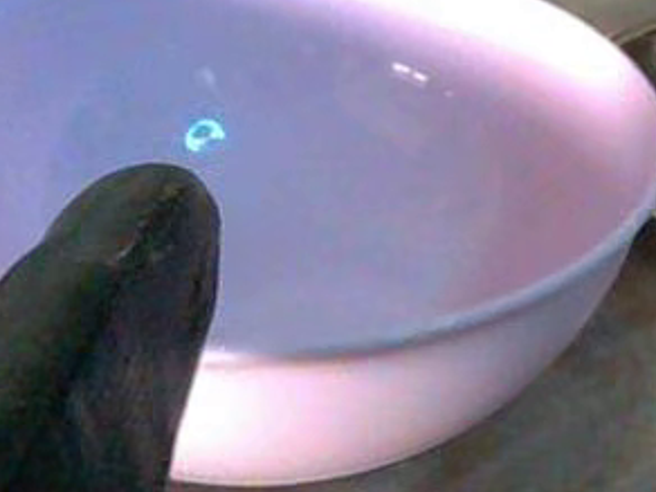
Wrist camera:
is pixel (353, 261) further away than 40cm from cam
(Y/N)

N.

is pixel (551, 162) further away than 14cm from cam
(Y/N)

Y.

is pixel (488, 149) further away than 10cm from cam
(Y/N)

Y.

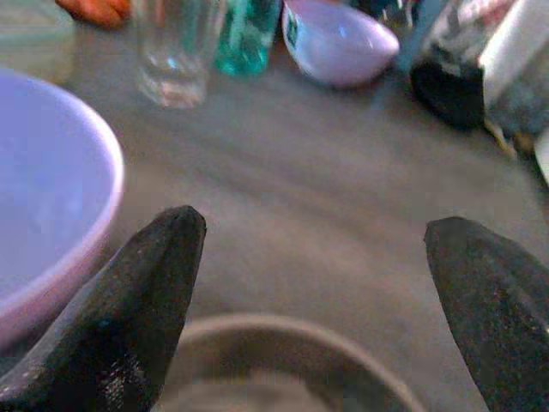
is pixel (508, 281) further away than 4.5cm from cam
(Y/N)

Y.

is pixel (234, 60) further away than 60cm from cam
(Y/N)

N.

is pixel (455, 30) further away than 20cm from cam
(Y/N)

Y.

